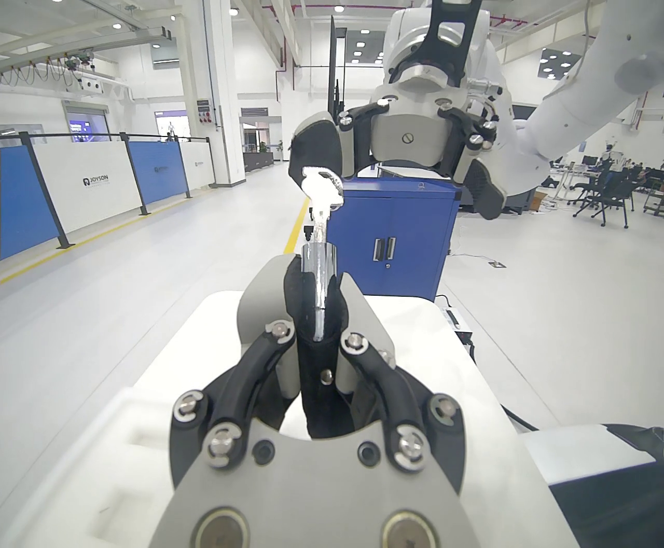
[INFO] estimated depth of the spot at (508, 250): 2.569 m
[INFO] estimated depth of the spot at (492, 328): 1.492 m
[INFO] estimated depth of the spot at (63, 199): 2.497 m
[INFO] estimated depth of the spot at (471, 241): 2.827 m
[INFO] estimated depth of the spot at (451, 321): 1.406 m
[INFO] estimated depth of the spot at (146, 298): 1.723 m
